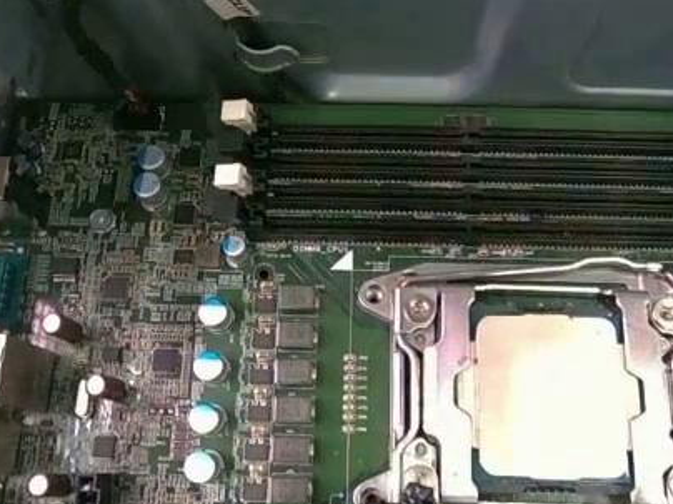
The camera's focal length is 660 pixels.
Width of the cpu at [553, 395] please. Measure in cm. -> 4.5 cm.
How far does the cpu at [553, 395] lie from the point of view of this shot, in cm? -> 17.8 cm.
